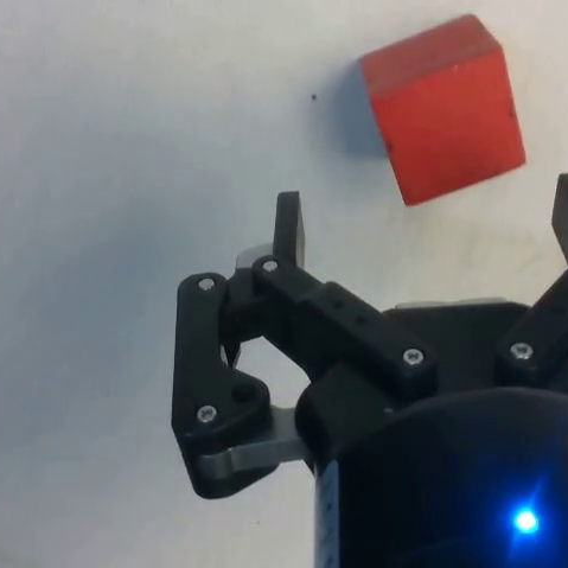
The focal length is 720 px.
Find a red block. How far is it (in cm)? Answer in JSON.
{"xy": [445, 106], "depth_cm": 26.8}
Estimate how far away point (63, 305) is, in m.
0.370
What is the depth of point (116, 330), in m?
0.380
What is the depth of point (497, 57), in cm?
25.9
